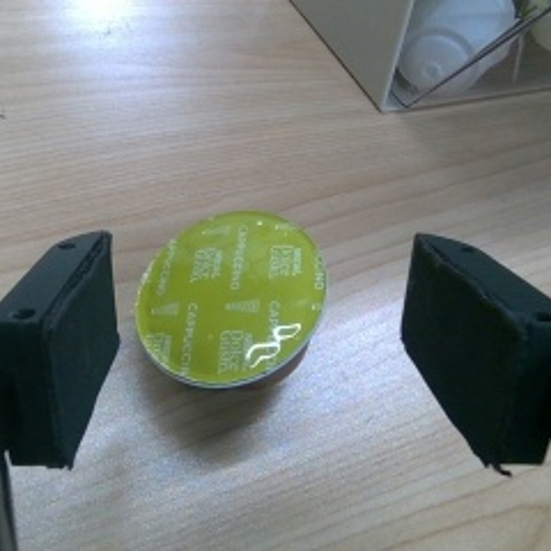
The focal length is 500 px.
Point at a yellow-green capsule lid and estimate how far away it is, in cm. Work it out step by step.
Location: (230, 297)
Endpoints: (138, 299), (324, 299)
Size in the image = 324 − 138 = 186 px
Real size ≈ 4.6 cm
Depth = focal length × real size ÷ size in the image = 500 × 4.6 ÷ 186 = 12.4 cm
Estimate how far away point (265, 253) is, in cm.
13.0
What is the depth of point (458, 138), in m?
0.24
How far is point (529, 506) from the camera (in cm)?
14.7
